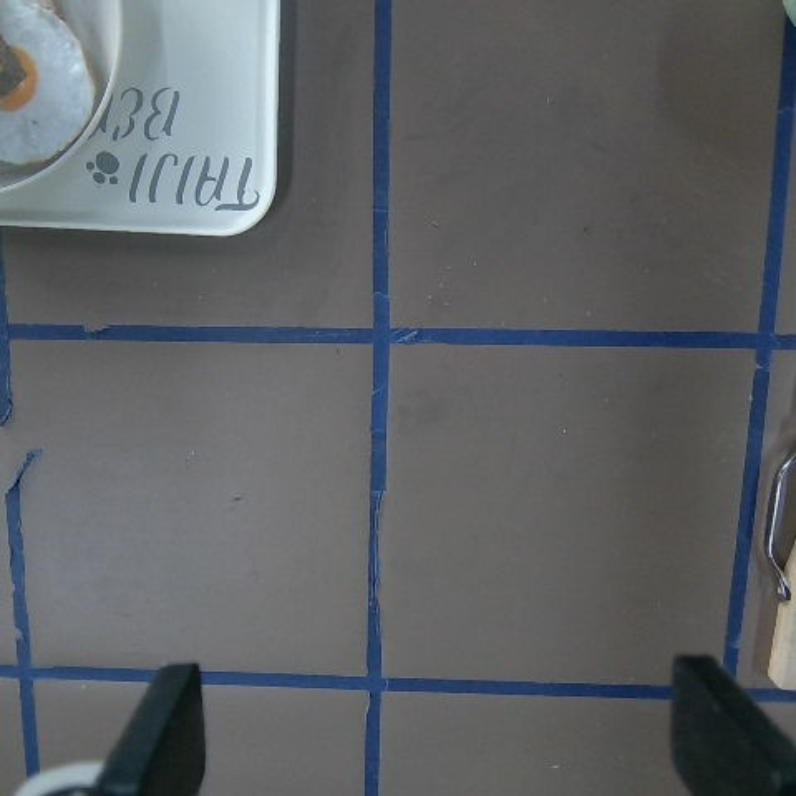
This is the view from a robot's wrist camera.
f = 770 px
the fried egg @ (37, 120) side-to-side offset: Left 21.4 centimeters
the fried egg @ (37, 120) z-depth: 45.8 centimeters
gripper-frame up/down to the fried egg @ (37, 120): Up 18.9 centimeters
